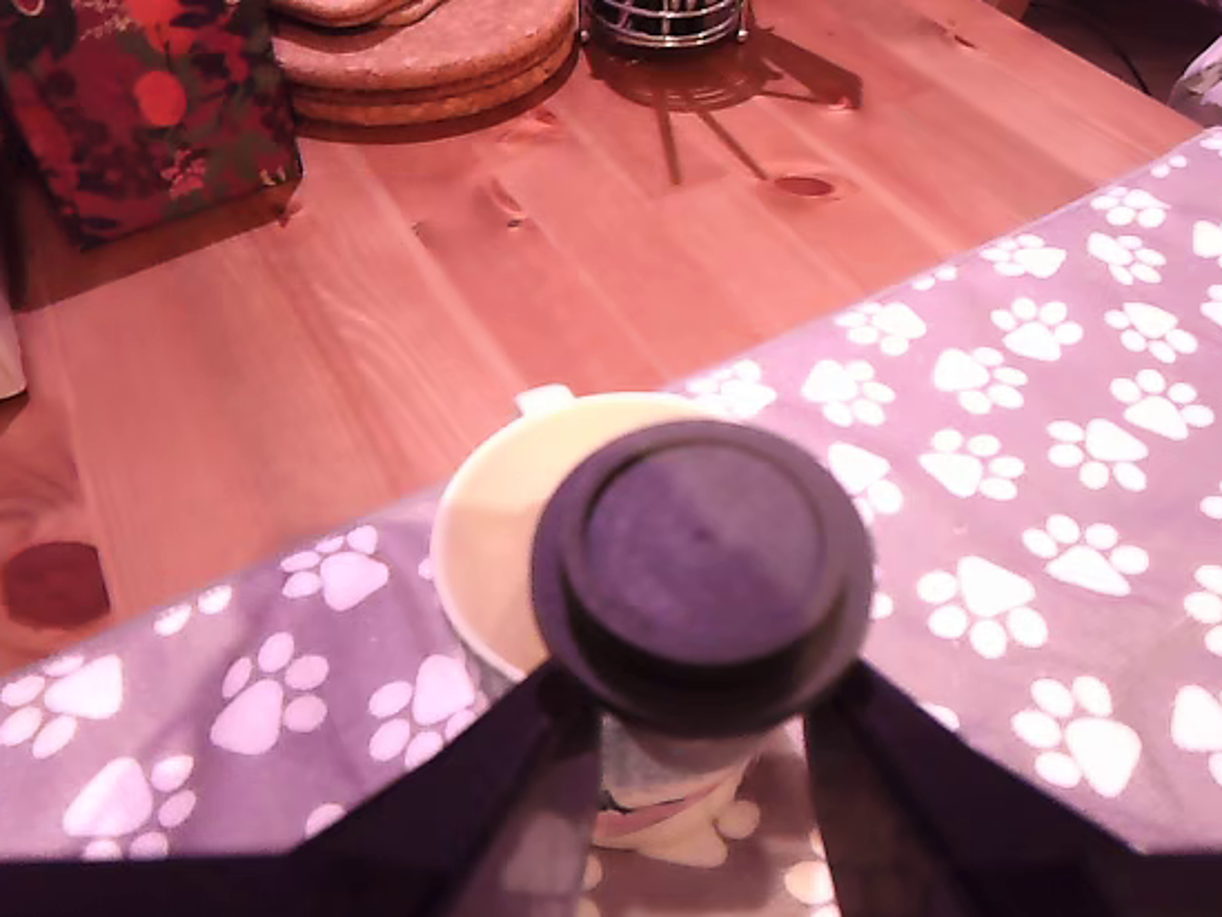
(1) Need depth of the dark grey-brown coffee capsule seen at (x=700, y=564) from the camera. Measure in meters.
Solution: Approximately 0.099 meters
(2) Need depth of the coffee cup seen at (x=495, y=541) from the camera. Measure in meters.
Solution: Approximately 0.226 meters
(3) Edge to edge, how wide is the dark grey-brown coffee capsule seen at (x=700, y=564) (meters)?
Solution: Approximately 0.034 meters
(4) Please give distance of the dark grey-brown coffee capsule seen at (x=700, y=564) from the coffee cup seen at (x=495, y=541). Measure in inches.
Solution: Approximately 5.3 inches
